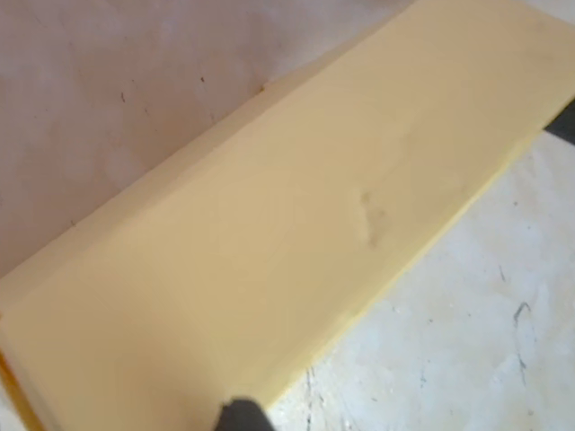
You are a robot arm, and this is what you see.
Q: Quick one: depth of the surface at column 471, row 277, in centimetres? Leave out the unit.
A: 32.4
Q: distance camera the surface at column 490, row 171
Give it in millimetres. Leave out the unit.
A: 153
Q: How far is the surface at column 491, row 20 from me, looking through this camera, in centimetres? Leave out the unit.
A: 17.7
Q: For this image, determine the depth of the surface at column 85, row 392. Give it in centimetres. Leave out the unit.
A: 10.4
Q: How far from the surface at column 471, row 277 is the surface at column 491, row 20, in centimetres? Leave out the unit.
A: 16.6
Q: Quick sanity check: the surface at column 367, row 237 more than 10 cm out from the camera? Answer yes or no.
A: Yes.
